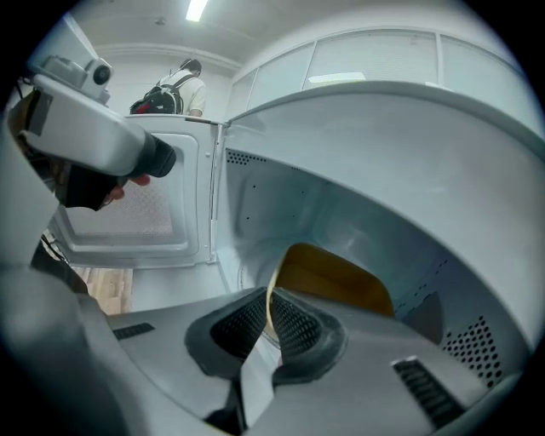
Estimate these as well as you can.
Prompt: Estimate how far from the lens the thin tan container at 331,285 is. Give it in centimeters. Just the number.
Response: 15.7

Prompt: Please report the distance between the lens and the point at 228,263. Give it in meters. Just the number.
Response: 0.210

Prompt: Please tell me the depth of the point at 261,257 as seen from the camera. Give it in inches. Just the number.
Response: 9.4

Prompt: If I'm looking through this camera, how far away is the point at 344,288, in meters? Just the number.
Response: 0.157

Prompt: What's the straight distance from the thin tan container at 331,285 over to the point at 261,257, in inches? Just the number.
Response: 5.2

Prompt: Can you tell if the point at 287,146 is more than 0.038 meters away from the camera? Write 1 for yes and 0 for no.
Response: 1

